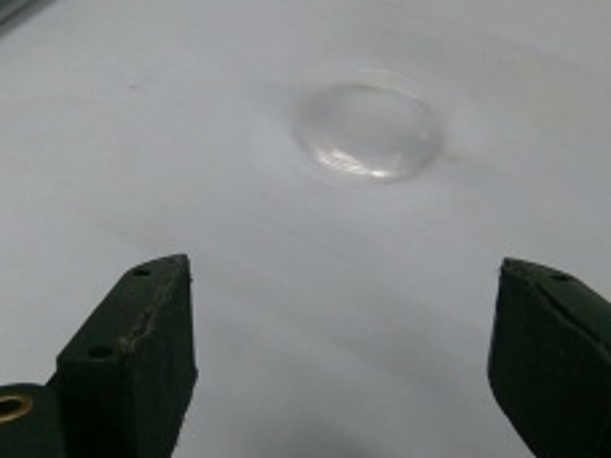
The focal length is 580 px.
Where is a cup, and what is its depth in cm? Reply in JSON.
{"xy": [368, 129], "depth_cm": 19.1}
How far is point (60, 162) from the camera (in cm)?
18.2
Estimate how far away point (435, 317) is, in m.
0.153
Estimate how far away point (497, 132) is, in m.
0.192
